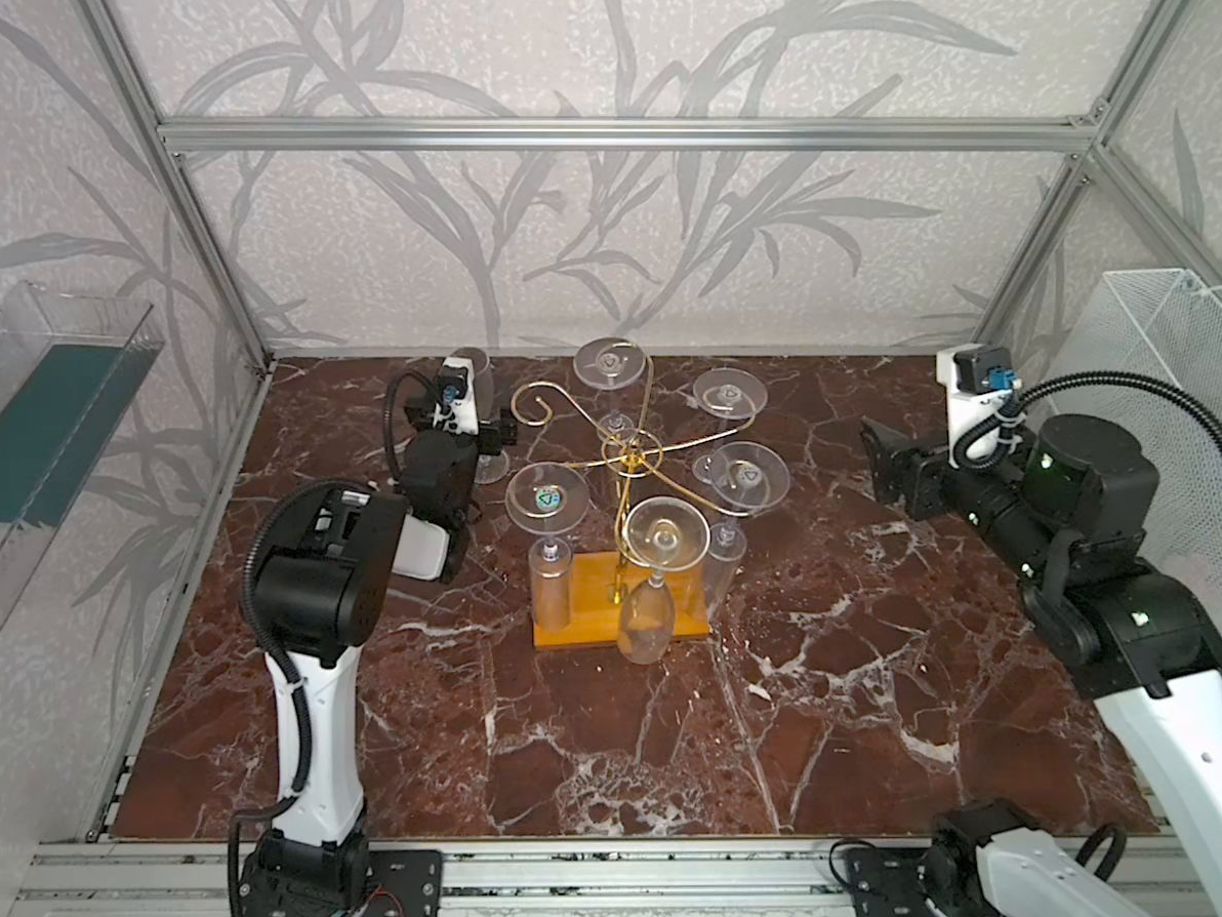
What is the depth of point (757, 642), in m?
0.925
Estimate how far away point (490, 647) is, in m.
0.922
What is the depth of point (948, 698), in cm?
88.3
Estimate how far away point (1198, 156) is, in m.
0.844
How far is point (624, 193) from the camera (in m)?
1.062
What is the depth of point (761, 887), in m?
0.773
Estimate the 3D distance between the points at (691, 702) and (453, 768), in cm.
27.9
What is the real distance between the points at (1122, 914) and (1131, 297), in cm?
70.2
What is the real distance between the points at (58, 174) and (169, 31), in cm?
21.5
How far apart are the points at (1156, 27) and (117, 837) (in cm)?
144.3
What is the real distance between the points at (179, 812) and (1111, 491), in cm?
90.9
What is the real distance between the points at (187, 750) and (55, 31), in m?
0.796
